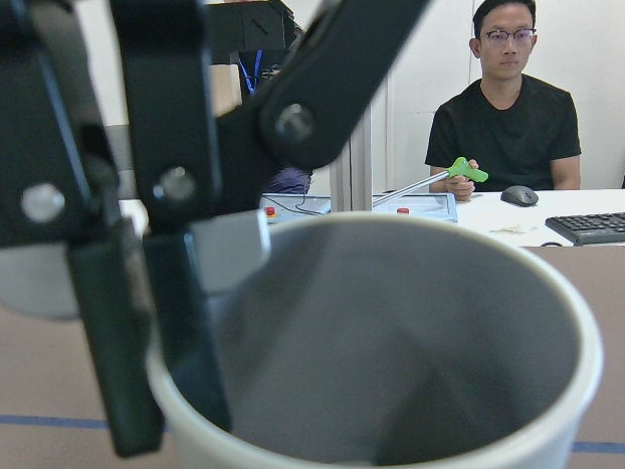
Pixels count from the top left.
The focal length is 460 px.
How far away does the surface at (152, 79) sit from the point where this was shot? 74 mm
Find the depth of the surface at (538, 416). 108 mm
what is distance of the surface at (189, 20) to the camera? 70 mm
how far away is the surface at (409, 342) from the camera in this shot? 140 mm
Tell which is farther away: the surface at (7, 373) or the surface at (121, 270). The surface at (7, 373)
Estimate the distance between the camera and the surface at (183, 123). 77 mm
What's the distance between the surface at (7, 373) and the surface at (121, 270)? 494 mm
